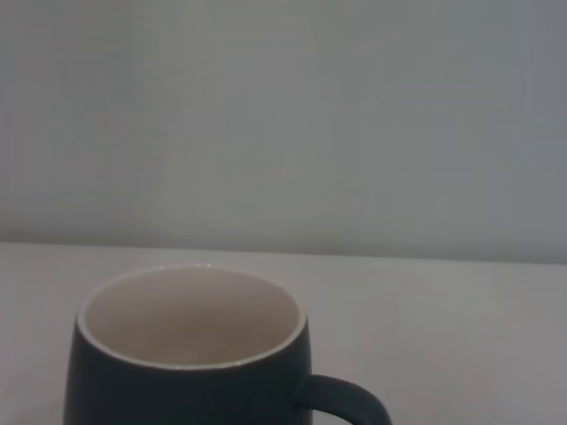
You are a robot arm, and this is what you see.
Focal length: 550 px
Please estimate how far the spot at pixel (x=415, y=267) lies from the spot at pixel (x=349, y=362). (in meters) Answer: Around 0.161 m
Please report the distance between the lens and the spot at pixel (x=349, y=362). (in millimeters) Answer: Around 353 mm
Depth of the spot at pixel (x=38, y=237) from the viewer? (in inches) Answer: Around 18.9 in
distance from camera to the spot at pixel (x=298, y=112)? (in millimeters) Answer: Around 457 mm
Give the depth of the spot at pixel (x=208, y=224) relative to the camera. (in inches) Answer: Around 19.3 in
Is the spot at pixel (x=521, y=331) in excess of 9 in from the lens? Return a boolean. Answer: True
